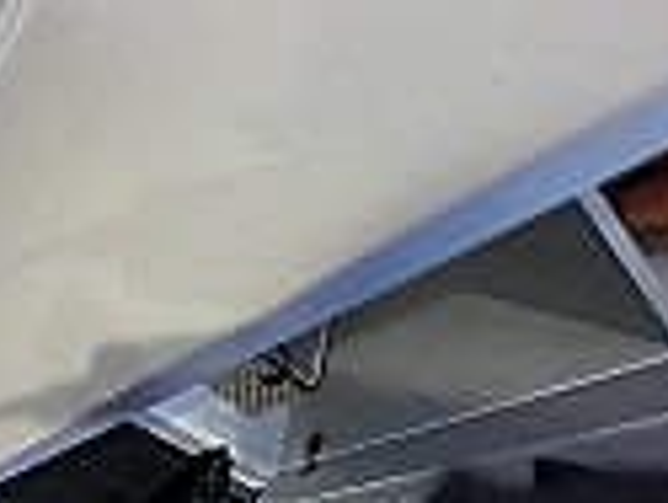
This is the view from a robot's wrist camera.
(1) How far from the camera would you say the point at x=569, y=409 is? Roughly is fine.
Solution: 64 centimeters
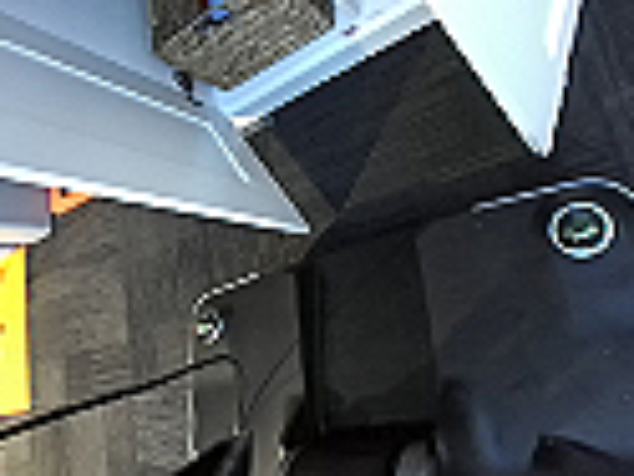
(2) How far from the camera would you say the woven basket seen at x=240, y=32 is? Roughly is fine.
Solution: 85 centimeters
